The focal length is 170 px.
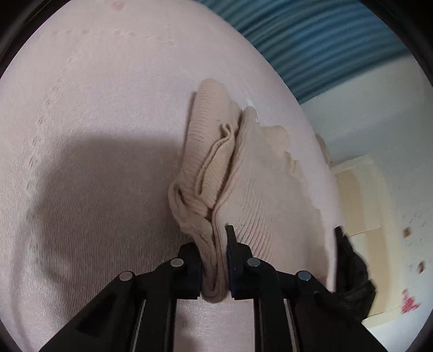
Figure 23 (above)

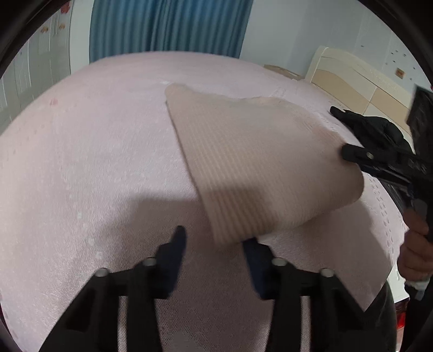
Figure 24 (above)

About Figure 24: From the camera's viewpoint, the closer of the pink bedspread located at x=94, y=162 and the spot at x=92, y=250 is the spot at x=92, y=250.
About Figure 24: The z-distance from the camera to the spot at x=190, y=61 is 68.6 cm.
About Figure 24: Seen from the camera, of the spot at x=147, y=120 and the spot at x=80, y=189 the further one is the spot at x=147, y=120.
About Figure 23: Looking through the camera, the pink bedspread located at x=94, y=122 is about 8.9 cm away.
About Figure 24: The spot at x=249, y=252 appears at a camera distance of 8.8 cm.
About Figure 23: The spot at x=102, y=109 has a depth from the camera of 9.5 cm.
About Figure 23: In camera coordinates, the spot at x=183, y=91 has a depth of 16.6 cm.
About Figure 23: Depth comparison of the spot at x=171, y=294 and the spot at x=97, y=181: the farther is the spot at x=97, y=181.
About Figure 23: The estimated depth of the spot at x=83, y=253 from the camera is 6.6 cm.
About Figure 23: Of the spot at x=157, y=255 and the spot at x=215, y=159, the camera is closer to the spot at x=157, y=255.
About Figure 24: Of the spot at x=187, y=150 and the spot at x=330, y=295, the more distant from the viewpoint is the spot at x=187, y=150.
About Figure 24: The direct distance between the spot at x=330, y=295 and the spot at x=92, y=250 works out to 16.8 cm.
